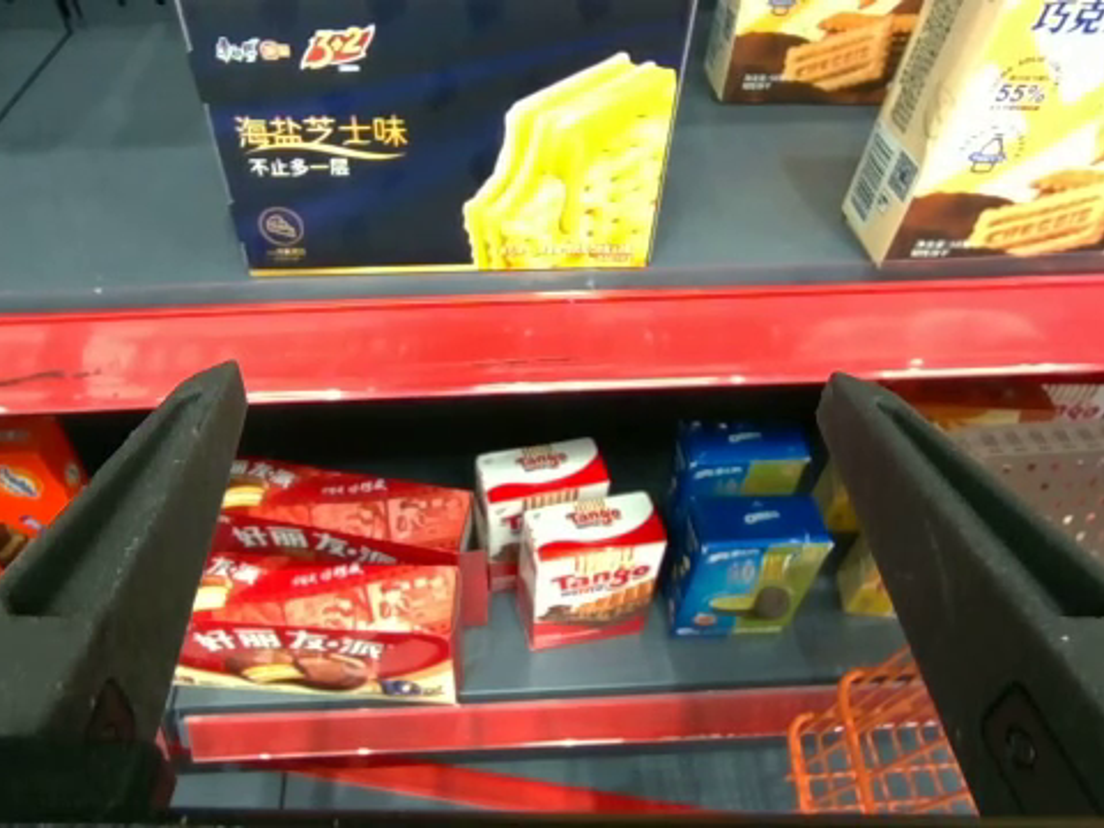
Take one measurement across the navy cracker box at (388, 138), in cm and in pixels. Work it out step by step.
True span ≈ 16.4 cm
Edge pixels: (217, 138), (668, 138)
Apparent span = 668 - 217 = 451 px
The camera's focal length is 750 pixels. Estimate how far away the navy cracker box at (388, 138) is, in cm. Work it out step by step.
Distance from the camera = focal length * true span / apparent span = 750 * 16.4 / 451 = 27.3 cm
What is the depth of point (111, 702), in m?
0.076
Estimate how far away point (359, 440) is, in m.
0.715
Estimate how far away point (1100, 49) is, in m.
0.252
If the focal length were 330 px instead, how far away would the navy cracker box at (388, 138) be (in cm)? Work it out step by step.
Distance from the camera = focal length * true span / apparent span = 330 * 16.4 / 451 = 12.0 cm
